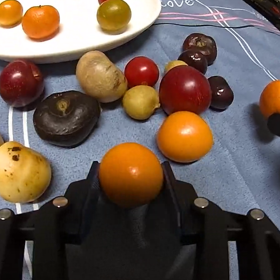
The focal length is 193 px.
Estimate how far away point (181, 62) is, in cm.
16.5
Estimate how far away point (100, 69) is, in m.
0.128
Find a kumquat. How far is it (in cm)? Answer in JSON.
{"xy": [130, 174], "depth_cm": 9.3}
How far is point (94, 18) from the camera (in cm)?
22.0
